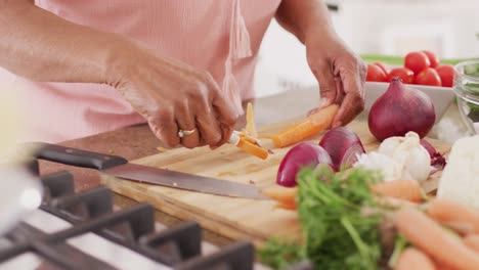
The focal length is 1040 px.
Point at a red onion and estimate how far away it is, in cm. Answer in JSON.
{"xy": [401, 113], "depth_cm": 145.3}
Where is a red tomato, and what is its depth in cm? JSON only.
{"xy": [402, 75], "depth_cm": 168.1}
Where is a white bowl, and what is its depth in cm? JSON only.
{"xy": [430, 91], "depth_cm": 157.3}
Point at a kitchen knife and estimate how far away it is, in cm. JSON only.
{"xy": [144, 172], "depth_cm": 129.7}
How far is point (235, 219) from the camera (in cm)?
116.9
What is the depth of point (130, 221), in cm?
107.9
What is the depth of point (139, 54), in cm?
129.8
